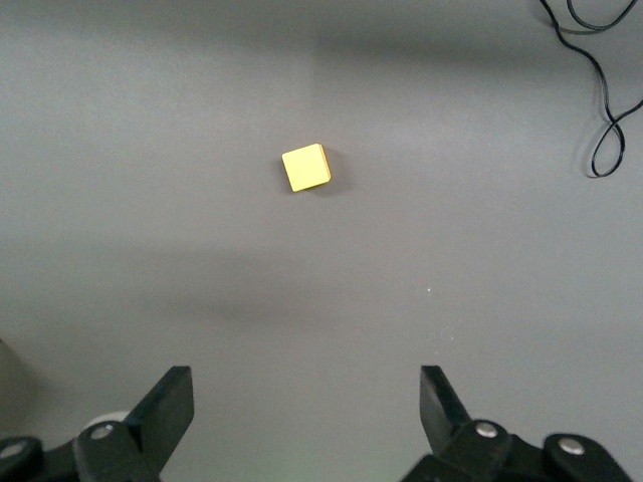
1. Find the depth of the spot at (412, 445). Roughly is fine. Write numbers in words.
sixty-three centimetres
2. Camera distance of the spot at (60, 146)? Roughly is fine. Write numbers in words.
fifty-six centimetres
3. How far is the spot at (248, 54) from me, looking through this camera? Roughly is fine. Write numbers in words.
fifty-two centimetres
